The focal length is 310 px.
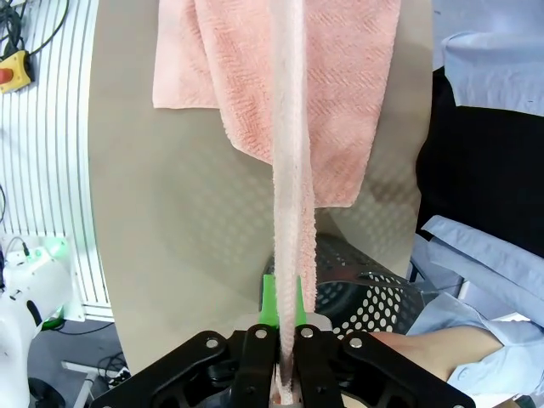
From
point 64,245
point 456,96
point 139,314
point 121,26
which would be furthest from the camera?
point 64,245

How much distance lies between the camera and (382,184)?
52.3 cm

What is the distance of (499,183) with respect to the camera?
0.364 m

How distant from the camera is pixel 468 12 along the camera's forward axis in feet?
4.118

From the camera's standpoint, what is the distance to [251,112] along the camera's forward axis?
0.447m

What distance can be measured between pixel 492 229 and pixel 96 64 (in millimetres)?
666

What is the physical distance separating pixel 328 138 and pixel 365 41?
0.184 metres

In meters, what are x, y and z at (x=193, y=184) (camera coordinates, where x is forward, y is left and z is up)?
(0.480, 0.129, 0.041)

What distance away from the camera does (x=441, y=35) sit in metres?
1.288

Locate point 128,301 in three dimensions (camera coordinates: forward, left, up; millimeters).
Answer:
(522, 275, -173)

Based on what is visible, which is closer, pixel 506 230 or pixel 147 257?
pixel 506 230

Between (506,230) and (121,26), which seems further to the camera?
(121,26)

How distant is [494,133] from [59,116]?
827mm

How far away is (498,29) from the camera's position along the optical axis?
1.295 metres

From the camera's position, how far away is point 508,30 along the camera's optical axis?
1.300 metres

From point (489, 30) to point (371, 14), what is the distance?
1.603m

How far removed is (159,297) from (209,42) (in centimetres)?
44.3

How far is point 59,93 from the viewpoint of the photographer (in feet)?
1.730

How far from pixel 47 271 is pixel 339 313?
0.656 m

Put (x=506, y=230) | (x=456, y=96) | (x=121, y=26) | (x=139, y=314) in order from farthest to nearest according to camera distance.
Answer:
(x=139, y=314) > (x=456, y=96) > (x=121, y=26) > (x=506, y=230)

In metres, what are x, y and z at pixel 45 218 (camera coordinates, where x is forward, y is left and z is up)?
(0.594, 0.546, -0.020)

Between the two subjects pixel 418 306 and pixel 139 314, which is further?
pixel 139 314

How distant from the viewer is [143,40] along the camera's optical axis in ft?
1.328
